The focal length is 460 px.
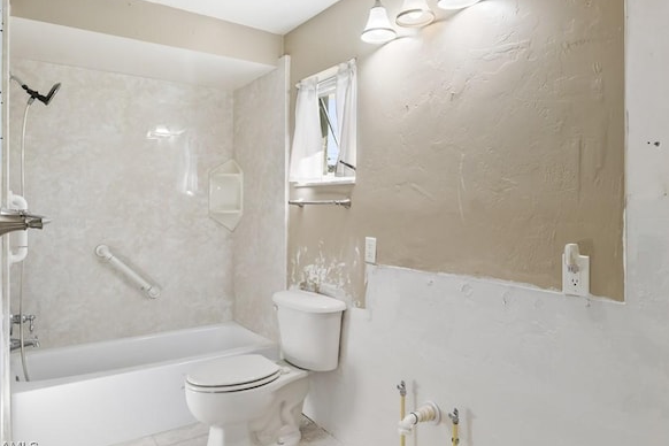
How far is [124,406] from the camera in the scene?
243 centimetres

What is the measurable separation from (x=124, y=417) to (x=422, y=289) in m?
1.74

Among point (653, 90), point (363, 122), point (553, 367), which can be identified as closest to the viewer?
point (653, 90)

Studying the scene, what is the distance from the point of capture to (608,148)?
1.36 m

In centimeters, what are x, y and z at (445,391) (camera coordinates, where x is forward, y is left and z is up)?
(189, -45, -69)

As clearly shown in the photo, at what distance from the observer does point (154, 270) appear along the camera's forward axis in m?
3.31

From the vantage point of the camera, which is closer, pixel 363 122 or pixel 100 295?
pixel 363 122

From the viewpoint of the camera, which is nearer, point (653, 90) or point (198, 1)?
point (653, 90)

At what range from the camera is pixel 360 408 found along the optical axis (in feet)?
7.70

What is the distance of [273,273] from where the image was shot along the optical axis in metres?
3.09

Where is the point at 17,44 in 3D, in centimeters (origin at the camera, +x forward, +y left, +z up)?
(253, 179, 101)

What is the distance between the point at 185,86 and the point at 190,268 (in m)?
1.37

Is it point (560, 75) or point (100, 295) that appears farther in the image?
point (100, 295)

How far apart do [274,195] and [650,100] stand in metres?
2.20

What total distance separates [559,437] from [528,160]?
3.01 ft

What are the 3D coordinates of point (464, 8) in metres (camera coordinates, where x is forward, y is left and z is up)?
(1.78, -0.51, 0.84)

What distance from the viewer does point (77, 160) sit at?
118 inches

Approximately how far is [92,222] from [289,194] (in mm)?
1374

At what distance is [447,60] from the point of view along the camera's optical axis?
186 centimetres

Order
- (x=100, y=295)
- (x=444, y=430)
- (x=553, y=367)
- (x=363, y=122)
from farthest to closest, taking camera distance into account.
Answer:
1. (x=100, y=295)
2. (x=363, y=122)
3. (x=444, y=430)
4. (x=553, y=367)

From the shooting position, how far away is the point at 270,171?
3083 millimetres

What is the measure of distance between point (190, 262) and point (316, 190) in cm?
137

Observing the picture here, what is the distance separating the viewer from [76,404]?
2299 mm
